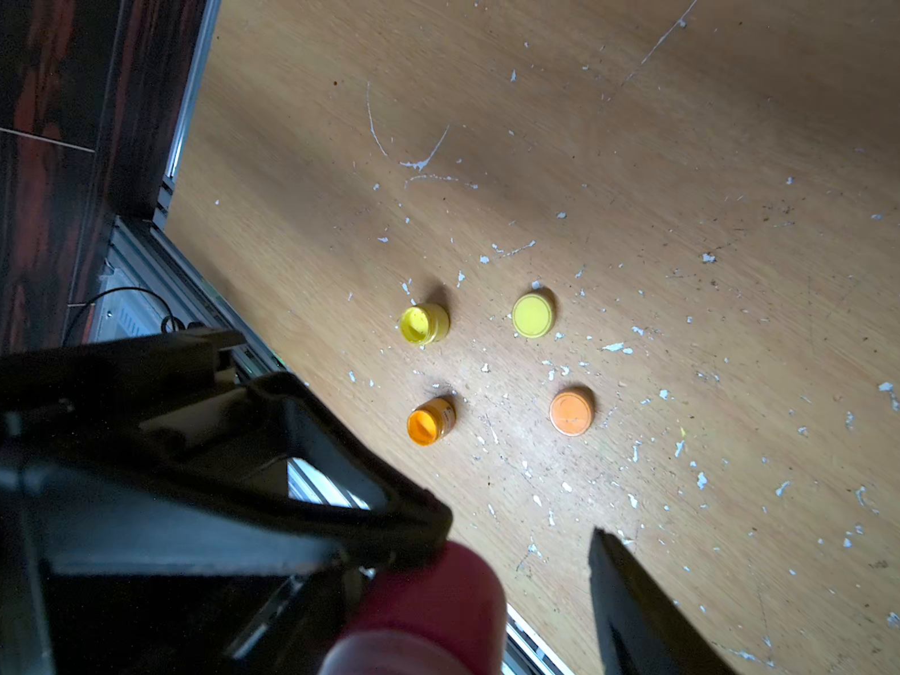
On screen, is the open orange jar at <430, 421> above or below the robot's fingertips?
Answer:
above
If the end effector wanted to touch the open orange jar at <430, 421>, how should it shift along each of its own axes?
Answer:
3.2 cm to the left, 11.4 cm down, 19.8 cm forward
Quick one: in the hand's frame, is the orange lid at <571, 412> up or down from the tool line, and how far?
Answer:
8.9 cm down
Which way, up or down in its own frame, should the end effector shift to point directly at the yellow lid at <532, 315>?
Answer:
down
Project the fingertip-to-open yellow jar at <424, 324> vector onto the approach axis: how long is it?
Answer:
23.3 cm
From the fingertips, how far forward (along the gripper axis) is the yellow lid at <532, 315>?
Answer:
21.0 cm
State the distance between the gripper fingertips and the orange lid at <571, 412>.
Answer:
21.2 cm
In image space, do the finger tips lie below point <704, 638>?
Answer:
no
